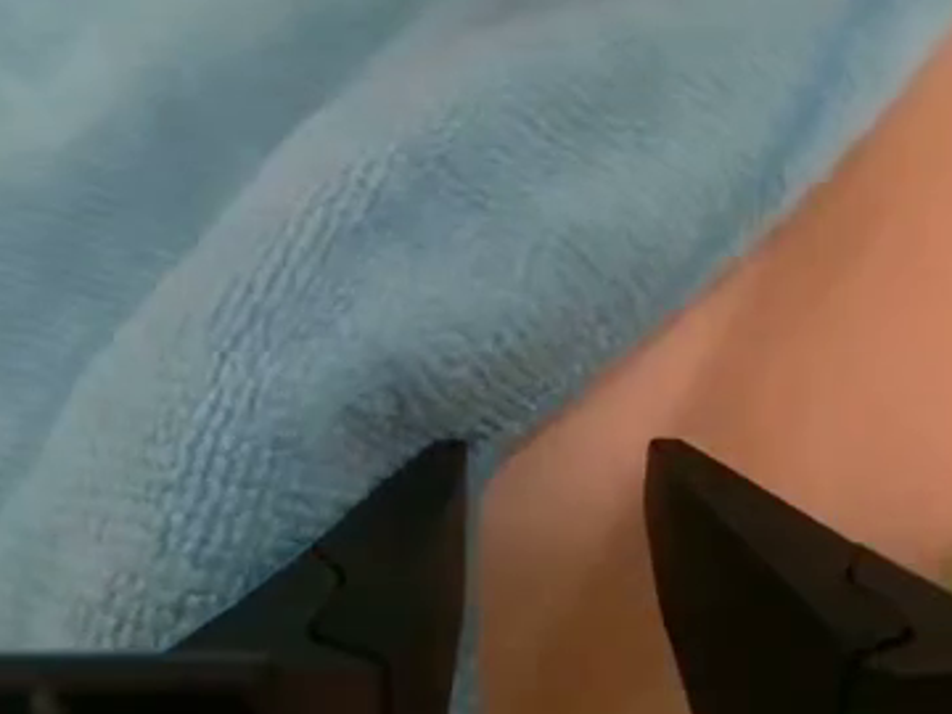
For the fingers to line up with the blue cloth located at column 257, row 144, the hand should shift 0.047 m to the left.
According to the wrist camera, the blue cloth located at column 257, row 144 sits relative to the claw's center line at 0.035 m up.
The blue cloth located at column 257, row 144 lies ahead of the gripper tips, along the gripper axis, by 0.041 m.
